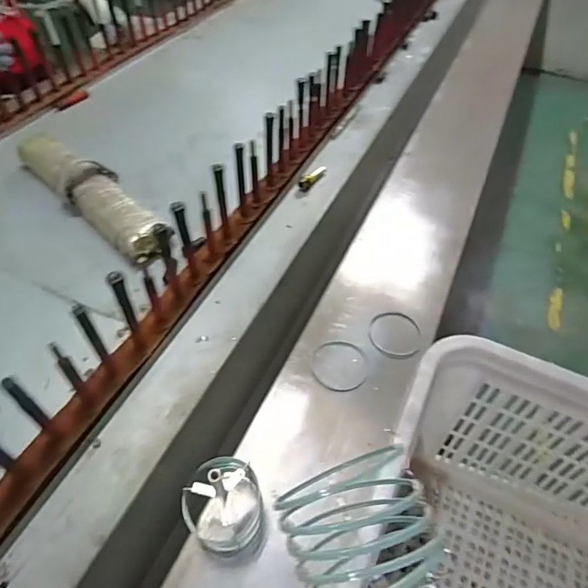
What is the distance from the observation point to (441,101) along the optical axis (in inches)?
59.75

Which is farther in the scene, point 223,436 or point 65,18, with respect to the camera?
point 65,18

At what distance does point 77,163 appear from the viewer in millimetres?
819

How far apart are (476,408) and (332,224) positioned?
1.450ft

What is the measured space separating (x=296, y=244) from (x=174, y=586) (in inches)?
21.79

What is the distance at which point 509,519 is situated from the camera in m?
0.90

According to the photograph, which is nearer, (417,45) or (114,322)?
(114,322)

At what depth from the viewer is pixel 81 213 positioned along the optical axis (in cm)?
82.7

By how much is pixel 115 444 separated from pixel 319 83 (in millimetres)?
793

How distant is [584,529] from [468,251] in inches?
45.64

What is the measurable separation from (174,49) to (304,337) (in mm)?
902

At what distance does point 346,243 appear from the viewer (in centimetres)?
102.3

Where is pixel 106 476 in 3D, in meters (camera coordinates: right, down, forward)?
(-0.225, 0.219, 0.529)

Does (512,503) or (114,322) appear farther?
(512,503)

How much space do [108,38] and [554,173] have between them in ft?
6.66

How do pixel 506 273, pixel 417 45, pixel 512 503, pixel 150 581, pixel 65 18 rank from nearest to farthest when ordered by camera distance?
pixel 150 581 < pixel 512 503 < pixel 65 18 < pixel 417 45 < pixel 506 273

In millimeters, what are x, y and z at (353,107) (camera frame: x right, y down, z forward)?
(148, -461, 1091)

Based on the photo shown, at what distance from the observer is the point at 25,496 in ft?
1.66

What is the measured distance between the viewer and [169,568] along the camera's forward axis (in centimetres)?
62.3

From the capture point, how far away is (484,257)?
5.984 ft

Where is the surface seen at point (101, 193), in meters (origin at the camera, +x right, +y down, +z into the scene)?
(-0.345, -0.180, 0.790)

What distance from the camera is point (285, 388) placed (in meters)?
0.80

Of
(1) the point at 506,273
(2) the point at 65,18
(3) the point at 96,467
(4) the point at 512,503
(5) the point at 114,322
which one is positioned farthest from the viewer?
(1) the point at 506,273
